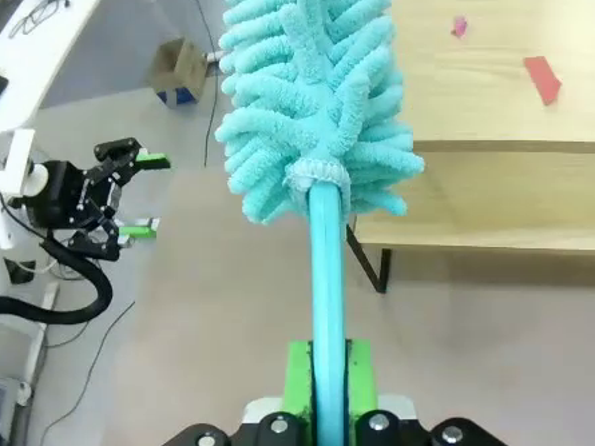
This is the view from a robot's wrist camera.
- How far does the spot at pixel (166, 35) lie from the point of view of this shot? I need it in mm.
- The camera is 2653 millimeters from the spot at pixel (166, 35).
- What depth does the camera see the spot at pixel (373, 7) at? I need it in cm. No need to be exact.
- Around 15 centimeters.
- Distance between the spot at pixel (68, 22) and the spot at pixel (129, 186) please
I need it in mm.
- That's roughly 936 millimeters.
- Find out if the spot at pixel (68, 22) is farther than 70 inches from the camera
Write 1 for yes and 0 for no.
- 0
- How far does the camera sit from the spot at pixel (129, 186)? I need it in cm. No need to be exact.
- Looks like 216 centimeters.
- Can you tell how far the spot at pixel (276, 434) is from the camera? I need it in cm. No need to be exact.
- The spot at pixel (276, 434) sits about 10 centimeters away.
